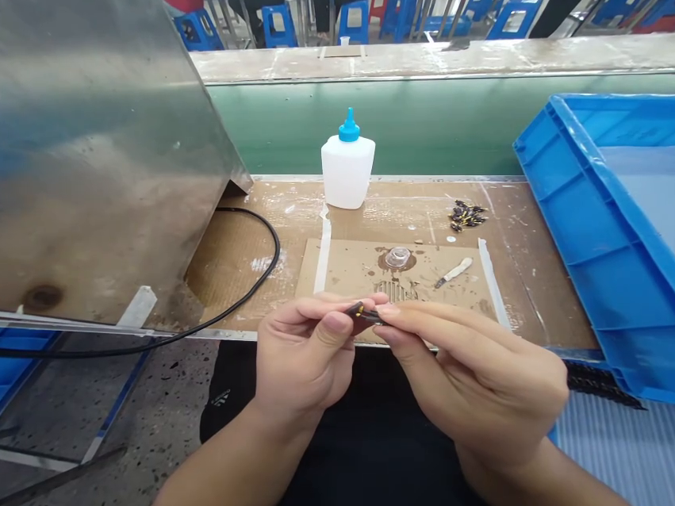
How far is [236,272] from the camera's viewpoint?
1.291 ft

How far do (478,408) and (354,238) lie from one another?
13.01 inches

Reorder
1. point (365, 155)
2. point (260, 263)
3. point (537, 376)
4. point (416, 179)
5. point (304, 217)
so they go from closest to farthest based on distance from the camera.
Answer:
point (537, 376) < point (365, 155) < point (260, 263) < point (304, 217) < point (416, 179)

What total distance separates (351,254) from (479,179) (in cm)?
35.7

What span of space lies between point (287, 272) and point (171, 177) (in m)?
0.227

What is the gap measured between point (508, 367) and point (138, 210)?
12.76 inches

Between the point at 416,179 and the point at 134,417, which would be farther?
the point at 134,417

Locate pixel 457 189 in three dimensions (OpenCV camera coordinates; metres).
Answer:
(0.234, -0.164, 0.505)

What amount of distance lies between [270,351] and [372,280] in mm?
228

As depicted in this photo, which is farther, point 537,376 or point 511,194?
point 511,194

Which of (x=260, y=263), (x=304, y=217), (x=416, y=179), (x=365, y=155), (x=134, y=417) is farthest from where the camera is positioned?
(x=134, y=417)

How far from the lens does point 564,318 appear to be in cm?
36.2

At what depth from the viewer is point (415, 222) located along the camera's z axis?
1.488ft

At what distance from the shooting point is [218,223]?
17.77 inches

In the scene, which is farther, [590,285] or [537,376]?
[590,285]

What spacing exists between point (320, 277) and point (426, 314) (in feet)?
0.819

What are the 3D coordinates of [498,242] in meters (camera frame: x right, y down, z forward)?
(0.269, -0.023, 0.436)

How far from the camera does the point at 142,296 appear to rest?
24.5cm

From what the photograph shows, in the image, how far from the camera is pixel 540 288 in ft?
1.272

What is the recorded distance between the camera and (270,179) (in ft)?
1.713

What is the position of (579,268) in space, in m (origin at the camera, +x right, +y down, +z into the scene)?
(0.349, 0.030, 0.383)

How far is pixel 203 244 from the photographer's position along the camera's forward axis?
428 millimetres

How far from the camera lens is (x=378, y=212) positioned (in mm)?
467
